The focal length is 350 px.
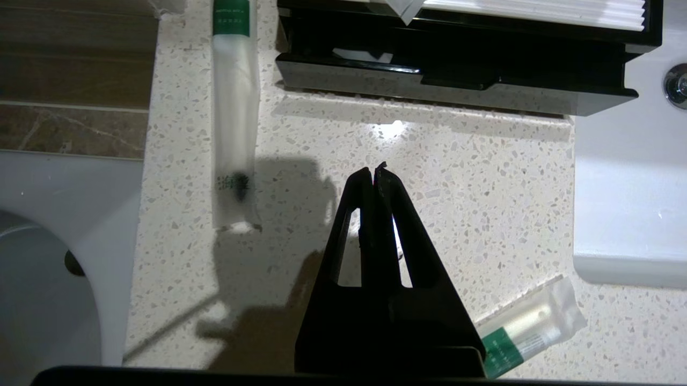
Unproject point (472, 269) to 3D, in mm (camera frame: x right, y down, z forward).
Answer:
(93, 53, 249)

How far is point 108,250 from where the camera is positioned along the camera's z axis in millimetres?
468

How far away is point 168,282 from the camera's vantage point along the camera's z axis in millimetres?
243

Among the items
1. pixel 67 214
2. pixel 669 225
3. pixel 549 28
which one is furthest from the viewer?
pixel 67 214

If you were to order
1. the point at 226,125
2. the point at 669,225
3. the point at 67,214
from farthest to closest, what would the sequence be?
1. the point at 67,214
2. the point at 669,225
3. the point at 226,125

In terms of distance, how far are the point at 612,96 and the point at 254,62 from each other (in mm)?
232

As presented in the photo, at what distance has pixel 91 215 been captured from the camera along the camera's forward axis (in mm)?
472

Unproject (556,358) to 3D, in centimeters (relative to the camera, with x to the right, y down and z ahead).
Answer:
(15.2, 11.6, 24.5)

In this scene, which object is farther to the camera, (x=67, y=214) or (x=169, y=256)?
(x=67, y=214)

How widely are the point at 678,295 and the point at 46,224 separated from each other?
0.69 m

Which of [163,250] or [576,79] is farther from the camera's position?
[163,250]

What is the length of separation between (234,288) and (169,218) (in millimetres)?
68

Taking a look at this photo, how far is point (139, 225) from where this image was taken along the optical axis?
0.805 feet

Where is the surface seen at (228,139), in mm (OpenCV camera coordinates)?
(-77, -38, 233)

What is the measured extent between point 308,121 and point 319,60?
60mm

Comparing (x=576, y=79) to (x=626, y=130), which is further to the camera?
(x=626, y=130)

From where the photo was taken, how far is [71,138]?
0.51 m

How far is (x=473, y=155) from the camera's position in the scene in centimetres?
25.6

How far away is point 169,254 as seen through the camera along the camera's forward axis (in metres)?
0.24

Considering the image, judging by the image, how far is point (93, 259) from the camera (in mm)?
467

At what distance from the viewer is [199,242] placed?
0.25 metres

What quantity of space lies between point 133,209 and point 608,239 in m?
0.59

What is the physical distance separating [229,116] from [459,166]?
167 millimetres
